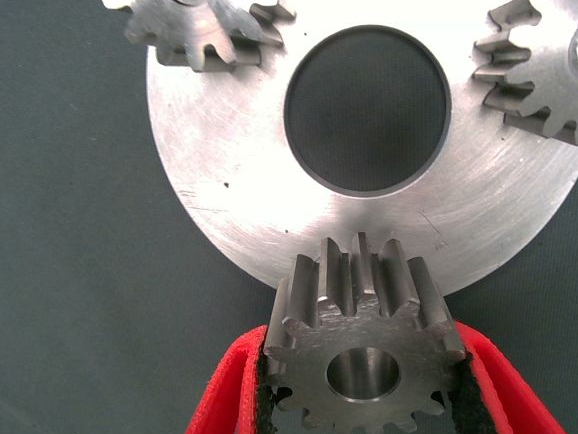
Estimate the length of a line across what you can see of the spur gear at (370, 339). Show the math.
Real span ≈ 3.9 cm
Opposite edges: (272, 315), (458, 361)
Span in pixels = √((458 - 272)² + (361 - 315)²) = 192 px
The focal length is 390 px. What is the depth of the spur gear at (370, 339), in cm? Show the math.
Depth = focal length × real span / span in pixels = 390 × 3.9 / 192 = 7.9 cm
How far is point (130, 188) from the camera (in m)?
0.14
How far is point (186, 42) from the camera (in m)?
0.09
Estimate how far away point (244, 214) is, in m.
0.13
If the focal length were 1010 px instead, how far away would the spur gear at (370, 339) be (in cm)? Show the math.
Depth = focal length × real span / span in pixels = 1010 × 3.9 / 192 = 20.5 cm
